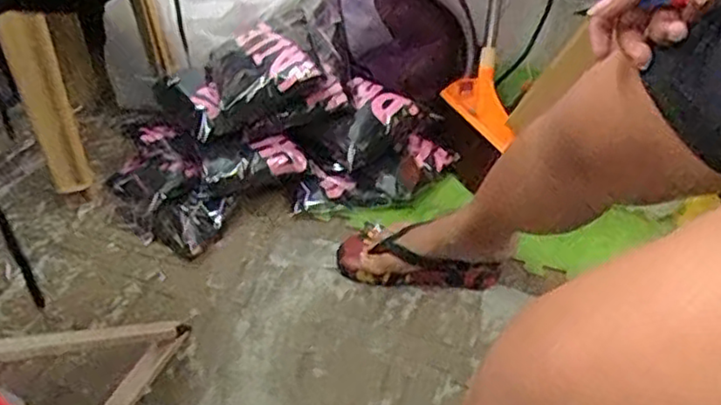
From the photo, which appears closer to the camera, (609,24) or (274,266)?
(609,24)

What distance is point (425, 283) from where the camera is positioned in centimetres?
102.8

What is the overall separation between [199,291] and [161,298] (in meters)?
0.058

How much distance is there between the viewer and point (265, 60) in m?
1.127

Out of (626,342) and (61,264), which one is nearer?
(626,342)

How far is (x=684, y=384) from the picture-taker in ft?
1.027

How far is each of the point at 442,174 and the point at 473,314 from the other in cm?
30.8

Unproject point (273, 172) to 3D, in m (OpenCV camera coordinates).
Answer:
(-0.147, -0.051, 1.150)

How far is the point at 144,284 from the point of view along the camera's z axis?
1.040 m

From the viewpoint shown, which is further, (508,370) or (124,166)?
(124,166)

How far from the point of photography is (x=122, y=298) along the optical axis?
3.345 ft

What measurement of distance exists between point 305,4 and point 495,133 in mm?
498

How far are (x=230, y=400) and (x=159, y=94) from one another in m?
0.586

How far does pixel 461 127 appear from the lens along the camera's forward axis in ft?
4.119

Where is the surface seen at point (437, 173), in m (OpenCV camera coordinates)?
(0.135, -0.051, 1.214)

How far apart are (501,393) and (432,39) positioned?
0.982 meters

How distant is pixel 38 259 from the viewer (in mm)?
1078

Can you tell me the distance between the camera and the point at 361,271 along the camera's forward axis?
1035 mm

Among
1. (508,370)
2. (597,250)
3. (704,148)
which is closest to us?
(508,370)

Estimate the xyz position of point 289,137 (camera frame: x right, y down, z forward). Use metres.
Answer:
(-0.121, -0.110, 1.151)

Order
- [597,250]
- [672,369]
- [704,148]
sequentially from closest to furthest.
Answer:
1. [672,369]
2. [704,148]
3. [597,250]

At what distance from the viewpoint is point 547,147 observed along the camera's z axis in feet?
2.282

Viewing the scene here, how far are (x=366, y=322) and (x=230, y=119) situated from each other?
40.9cm
